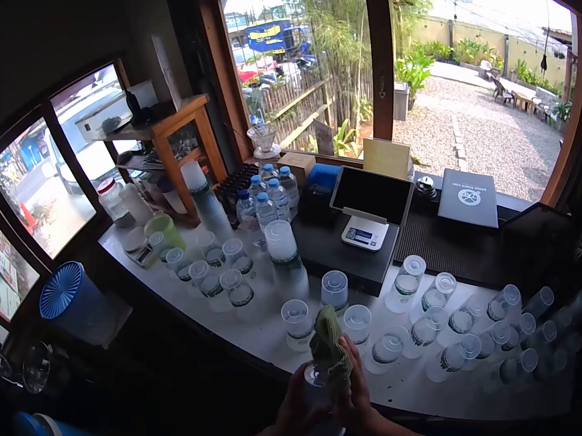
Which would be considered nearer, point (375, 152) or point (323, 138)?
point (375, 152)

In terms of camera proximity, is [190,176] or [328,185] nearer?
[190,176]

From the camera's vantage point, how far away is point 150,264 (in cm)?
85.1

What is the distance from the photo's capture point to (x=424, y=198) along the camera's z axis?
2.742ft

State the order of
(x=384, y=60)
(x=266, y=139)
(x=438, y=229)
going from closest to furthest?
(x=384, y=60) → (x=438, y=229) → (x=266, y=139)

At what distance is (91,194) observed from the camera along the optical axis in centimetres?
104.0

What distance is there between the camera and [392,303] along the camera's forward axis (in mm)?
637

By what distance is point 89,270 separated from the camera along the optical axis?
925mm

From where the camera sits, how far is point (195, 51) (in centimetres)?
76.6

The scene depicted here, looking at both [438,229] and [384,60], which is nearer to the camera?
[384,60]

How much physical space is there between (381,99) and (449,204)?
0.44 meters

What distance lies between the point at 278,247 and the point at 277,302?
0.744 ft

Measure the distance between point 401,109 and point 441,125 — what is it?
83.6 centimetres

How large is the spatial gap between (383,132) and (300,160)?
0.32 metres

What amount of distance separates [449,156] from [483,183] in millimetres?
2704

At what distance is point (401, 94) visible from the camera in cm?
355.4

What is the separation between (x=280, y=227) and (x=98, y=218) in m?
1.17

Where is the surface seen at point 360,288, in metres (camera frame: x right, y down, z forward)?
(0.191, 0.194, 0.644)

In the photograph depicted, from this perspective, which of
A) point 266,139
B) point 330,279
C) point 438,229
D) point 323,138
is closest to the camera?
point 330,279

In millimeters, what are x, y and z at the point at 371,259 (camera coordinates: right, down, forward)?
(224, 115, 663)

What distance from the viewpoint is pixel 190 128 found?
36.91 inches

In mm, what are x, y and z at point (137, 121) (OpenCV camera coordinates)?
(-587, -367, 769)

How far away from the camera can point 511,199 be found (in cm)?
74.7
